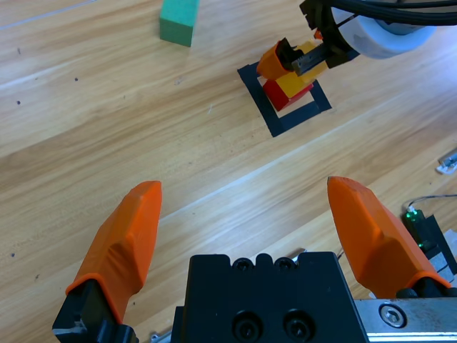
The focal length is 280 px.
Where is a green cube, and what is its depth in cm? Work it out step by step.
Pixel: (178, 14)
Edges: (160, 17), (194, 23)
Size in the image = sqrt((194 - 160)^2 + (23 - 17)^2) = 35 px
Real size: about 3.9 cm
Distance = focal length * real size / size in the image = 280 * 3.9 / 35 = 31.2 cm
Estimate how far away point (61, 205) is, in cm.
30.9
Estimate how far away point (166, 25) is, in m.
0.333
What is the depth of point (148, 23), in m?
0.360
